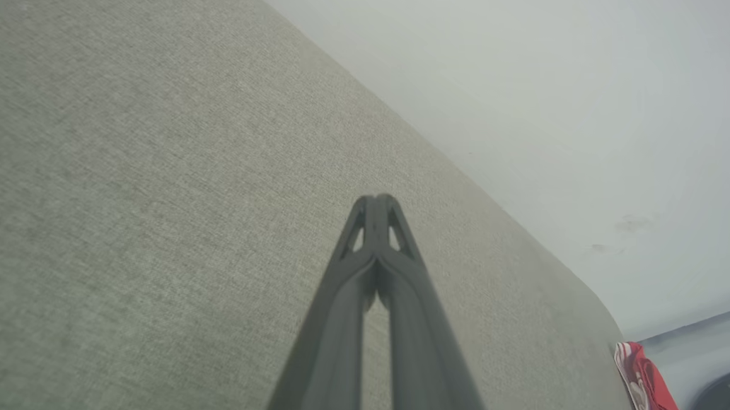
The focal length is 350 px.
How far into the scene is the surface at (506, 3), counting from the camera in centimeters? No need to be exact. Spell it out.
Fifty-two centimetres

In this image, is the surface at (586, 324) over 21 centimetres away from the camera?
Yep

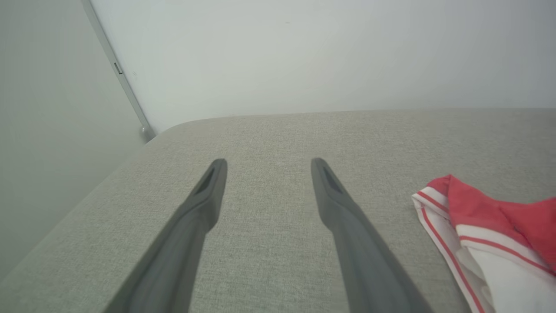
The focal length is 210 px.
How far into the scene is the surface at (338, 104), counting from the camera in centimeters? No need to be exact. Spell it out.
Sixty-three centimetres

In this image, is the surface at (504, 280) over 6.7 centimetres away from the camera?
Yep

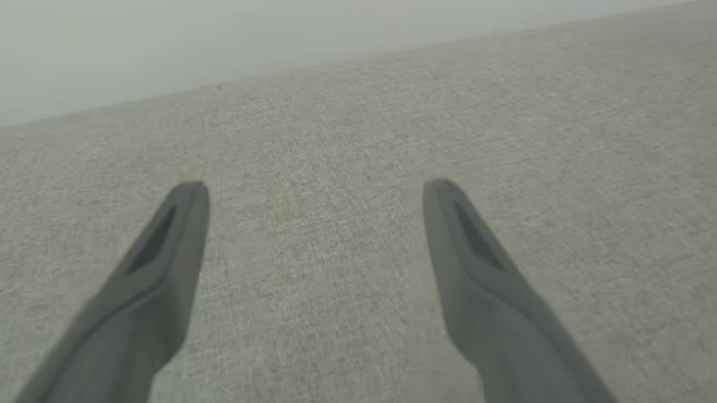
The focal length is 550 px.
How far into the scene is the surface at (652, 376), counting from the camera in centimeters? No need to be exact. Spell it out.
Seventeen centimetres

In this image, is the surface at (310, 359) over 26 centimetres away from the camera?
Nope

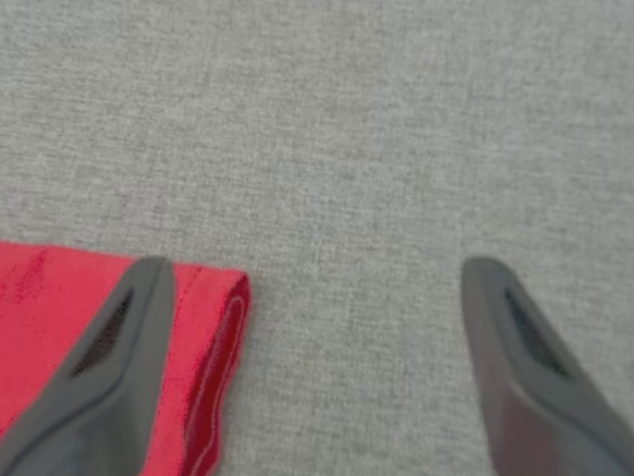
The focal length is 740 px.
How far into the scene is the surface at (298, 241), counting from the camera in centimeters? No need to be exact. Spell it out.
Nineteen centimetres

In this image, is the surface at (598, 437) over 19 centimetres away from the camera?
Nope

